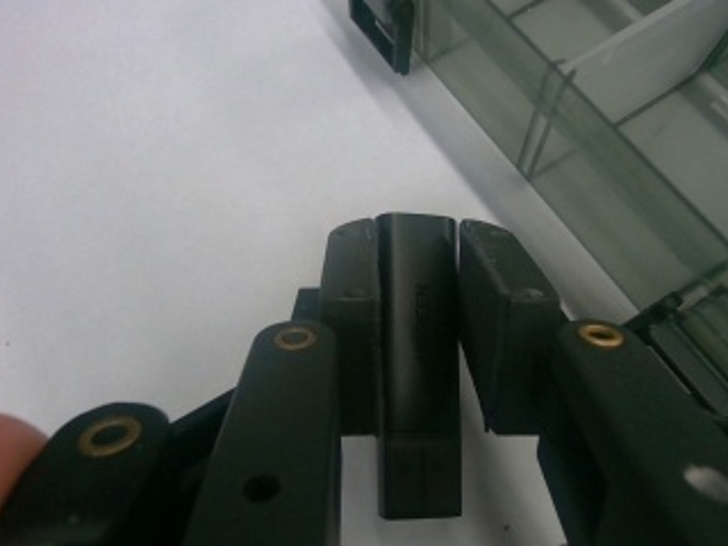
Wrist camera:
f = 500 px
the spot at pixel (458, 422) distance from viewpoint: 9.0 centimetres
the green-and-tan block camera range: can't see any green-and-tan block
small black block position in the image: (419, 353)
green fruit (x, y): no green fruit in this image
